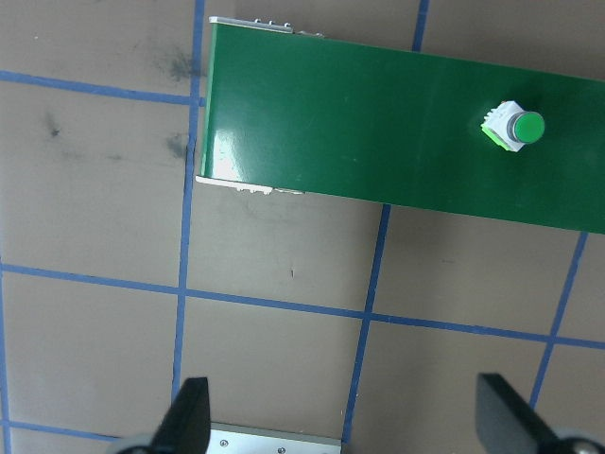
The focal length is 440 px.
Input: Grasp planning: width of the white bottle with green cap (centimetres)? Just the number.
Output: 4
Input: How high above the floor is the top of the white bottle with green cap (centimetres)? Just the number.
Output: 13
